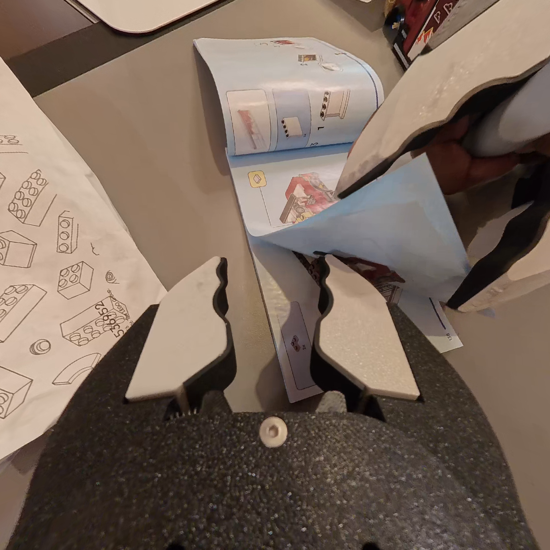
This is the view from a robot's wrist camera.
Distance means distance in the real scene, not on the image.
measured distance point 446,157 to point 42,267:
230 millimeters
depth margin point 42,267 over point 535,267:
38 millimeters
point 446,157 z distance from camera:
134 millimeters
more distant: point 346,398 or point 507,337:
point 507,337
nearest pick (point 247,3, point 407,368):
point 407,368
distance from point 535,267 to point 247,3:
371 millimeters
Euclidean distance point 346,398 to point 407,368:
20 millimeters
